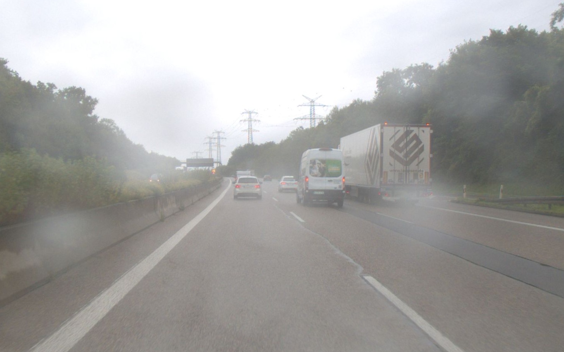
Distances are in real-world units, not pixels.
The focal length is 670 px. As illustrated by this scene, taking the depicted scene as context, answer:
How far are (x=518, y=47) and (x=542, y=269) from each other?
5465cm

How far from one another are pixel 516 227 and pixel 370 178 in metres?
12.3

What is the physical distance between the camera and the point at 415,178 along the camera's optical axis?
106ft

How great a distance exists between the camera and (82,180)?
39.3 ft

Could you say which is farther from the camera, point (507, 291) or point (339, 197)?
point (339, 197)

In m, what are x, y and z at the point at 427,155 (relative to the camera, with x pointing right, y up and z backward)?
(6.96, 0.95, -32.25)

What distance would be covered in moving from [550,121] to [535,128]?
1228 mm

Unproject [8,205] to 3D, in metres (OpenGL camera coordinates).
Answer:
(-3.22, -0.33, -7.79)

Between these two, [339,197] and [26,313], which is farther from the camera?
[339,197]

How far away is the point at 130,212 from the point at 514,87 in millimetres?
51265

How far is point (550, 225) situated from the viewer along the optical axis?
21229mm

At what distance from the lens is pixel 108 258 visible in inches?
473

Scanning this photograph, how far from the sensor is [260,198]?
39665 mm

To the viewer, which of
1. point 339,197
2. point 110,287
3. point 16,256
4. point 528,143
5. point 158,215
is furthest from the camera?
point 528,143

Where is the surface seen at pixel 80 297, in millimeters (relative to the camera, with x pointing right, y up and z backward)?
(-2486, -1436, -8185)

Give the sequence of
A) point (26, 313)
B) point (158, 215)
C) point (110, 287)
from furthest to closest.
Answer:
point (158, 215)
point (110, 287)
point (26, 313)

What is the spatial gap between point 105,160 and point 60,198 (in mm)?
4774

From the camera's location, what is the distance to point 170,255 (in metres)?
12.5

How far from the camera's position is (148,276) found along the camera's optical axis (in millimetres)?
10260

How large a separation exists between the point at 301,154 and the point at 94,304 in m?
23.9

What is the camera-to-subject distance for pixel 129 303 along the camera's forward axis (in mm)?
7972

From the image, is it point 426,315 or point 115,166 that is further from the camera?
point 115,166

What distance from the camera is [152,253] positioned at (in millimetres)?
13230
